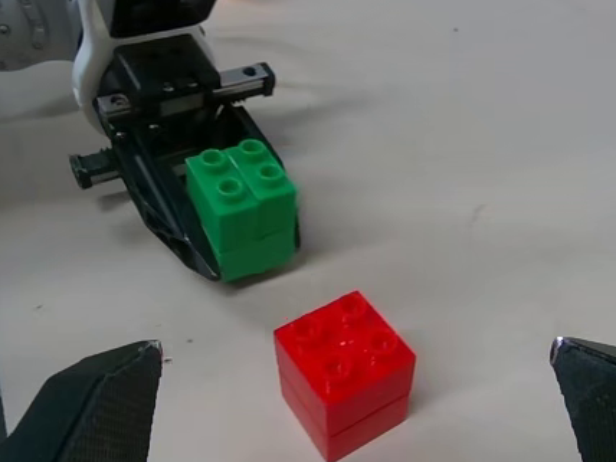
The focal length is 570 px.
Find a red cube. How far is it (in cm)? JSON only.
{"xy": [344, 372], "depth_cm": 15.6}
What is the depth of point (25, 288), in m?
0.229
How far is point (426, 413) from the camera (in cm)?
18.4
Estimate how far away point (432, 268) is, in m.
0.223
